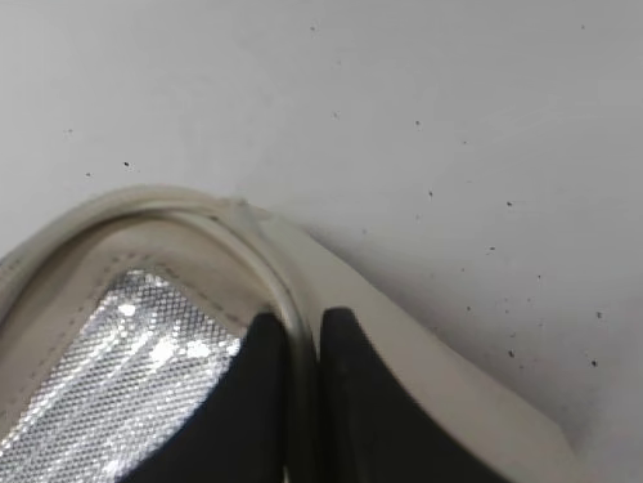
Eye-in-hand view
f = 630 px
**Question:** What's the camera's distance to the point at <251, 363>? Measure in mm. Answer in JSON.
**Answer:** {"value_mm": 94}

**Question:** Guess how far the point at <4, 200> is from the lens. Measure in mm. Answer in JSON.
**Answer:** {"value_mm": 330}

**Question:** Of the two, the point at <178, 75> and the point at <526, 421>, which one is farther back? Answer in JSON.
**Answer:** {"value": "point at <178, 75>"}

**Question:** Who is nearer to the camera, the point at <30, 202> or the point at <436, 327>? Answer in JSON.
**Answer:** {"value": "point at <436, 327>"}

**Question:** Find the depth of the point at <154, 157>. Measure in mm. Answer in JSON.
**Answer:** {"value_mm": 317}

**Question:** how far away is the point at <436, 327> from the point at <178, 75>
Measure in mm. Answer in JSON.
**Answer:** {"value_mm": 179}

